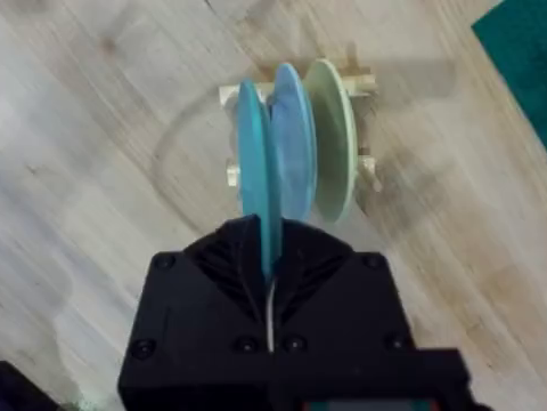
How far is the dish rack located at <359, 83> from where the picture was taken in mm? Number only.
336
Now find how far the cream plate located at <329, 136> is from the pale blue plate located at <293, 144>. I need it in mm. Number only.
24
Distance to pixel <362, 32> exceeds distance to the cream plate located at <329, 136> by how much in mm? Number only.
73
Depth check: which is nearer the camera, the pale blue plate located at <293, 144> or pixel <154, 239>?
pale blue plate located at <293, 144>
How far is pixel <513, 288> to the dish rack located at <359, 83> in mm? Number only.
258
